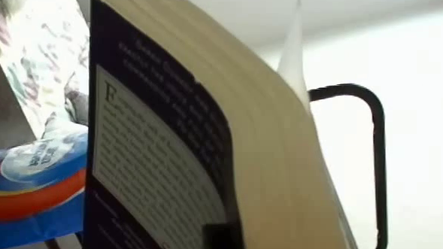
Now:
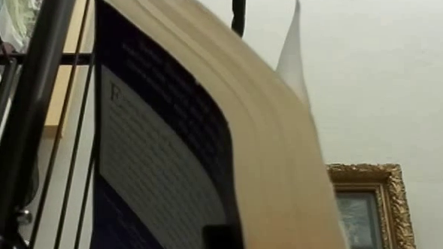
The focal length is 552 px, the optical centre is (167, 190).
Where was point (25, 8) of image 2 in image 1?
hidden
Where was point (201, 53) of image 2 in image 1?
moved
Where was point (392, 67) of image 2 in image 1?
out of view
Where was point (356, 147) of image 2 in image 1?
out of view
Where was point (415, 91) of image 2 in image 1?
out of view
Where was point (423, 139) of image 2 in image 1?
out of view
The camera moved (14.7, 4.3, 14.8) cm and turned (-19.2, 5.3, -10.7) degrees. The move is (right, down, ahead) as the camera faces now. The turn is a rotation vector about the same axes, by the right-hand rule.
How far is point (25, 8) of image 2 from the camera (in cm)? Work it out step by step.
In image 1: hidden, so can't triangulate
Depth ≈ 136.5 cm
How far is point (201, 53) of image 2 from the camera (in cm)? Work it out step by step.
In image 1: it moved, so can't triangulate
Depth ≈ 16.7 cm
